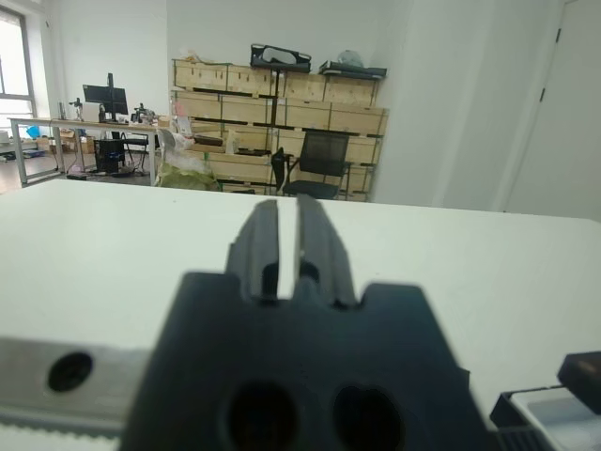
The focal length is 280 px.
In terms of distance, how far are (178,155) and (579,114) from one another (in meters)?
2.745

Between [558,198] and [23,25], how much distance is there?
5614 millimetres

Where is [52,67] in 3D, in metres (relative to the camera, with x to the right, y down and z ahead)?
(-2.726, -1.878, 3.182)

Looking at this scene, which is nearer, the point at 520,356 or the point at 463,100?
the point at 520,356

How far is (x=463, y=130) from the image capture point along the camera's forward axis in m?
2.169

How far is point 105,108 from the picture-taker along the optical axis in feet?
9.212

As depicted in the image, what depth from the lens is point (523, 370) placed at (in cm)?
20.9

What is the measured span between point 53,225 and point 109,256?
14.8 cm

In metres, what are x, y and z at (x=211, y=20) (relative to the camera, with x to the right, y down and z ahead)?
(-0.618, -1.771, 2.362)

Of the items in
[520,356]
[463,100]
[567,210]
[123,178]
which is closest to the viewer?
[520,356]

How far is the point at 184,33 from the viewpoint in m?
2.391

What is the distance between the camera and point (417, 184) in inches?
91.96

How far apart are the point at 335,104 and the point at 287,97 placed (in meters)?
0.411

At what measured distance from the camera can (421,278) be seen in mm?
340

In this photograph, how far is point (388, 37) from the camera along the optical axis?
2.258 metres

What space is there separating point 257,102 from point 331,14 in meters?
0.974

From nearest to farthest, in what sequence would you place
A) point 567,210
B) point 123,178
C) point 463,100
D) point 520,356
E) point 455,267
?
point 520,356, point 455,267, point 567,210, point 463,100, point 123,178

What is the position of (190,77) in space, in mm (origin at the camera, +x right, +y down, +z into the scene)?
(-792, -1262, 2339)

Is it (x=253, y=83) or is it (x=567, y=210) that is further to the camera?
(x=253, y=83)

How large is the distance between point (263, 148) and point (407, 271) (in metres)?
2.281

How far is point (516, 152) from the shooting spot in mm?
2164

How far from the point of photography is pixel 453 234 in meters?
0.517
